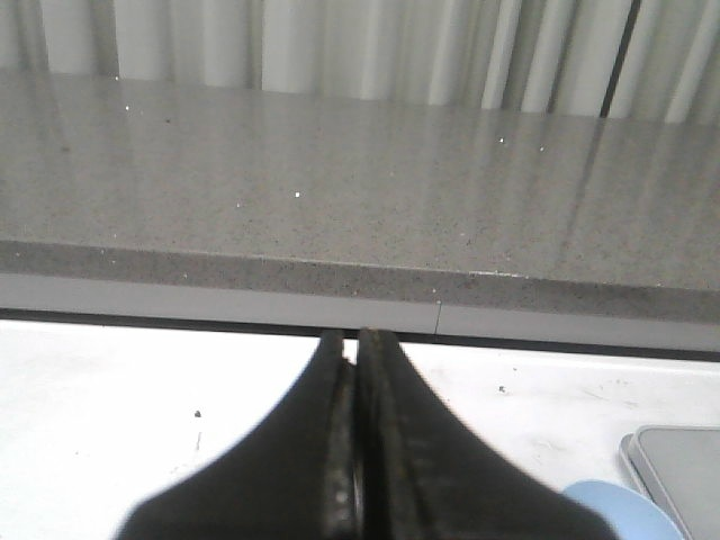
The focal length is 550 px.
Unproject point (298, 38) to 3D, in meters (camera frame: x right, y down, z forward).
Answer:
(-0.123, -0.408, 1.096)

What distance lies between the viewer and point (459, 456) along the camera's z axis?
0.240 ft

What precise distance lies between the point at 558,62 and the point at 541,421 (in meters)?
0.856

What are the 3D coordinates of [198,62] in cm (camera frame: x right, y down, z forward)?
(-33.0, -37.1, 112.9)

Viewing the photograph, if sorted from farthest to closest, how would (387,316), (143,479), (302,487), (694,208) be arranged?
(694,208) → (387,316) → (143,479) → (302,487)

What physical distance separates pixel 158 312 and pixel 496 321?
1.166 feet

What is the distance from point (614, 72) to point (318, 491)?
1245mm

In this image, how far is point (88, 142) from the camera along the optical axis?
77.6 cm

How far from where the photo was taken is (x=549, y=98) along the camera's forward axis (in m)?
1.167

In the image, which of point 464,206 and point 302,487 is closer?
point 302,487

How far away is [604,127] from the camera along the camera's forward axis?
106.1 cm

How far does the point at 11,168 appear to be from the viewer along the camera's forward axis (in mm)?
679

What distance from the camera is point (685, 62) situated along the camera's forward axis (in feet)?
3.630

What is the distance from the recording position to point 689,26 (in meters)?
1.087

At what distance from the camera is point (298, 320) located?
0.584 metres

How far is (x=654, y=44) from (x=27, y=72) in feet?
4.095

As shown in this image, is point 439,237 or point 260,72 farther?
point 260,72

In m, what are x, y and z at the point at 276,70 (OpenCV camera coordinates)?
(-0.172, -0.354, 1.122)

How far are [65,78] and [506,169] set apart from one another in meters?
0.861

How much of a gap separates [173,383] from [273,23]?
31.13 inches

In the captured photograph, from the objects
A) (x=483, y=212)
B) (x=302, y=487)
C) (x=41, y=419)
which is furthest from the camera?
(x=483, y=212)

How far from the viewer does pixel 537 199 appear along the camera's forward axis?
71.7 centimetres

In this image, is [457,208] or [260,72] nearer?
[457,208]
